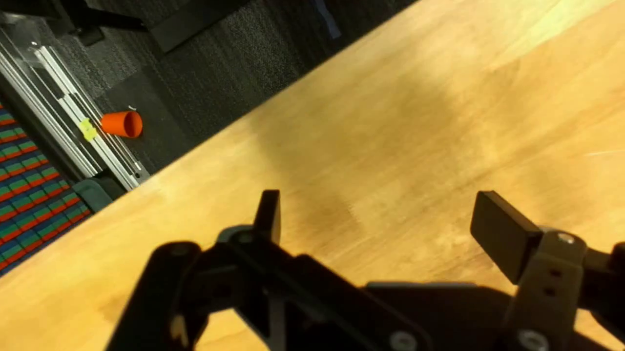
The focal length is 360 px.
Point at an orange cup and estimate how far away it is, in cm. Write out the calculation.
Location: (122, 124)
Edge pixels: (121, 111), (121, 136)
Size in pixels = 136 - 111 = 25 px
True size: about 7.8 cm
Depth = focal length * true size / size in pixels = 360 * 7.8 / 25 = 112.3 cm
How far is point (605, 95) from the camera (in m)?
0.26
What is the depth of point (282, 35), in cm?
107.9
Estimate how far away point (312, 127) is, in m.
0.28
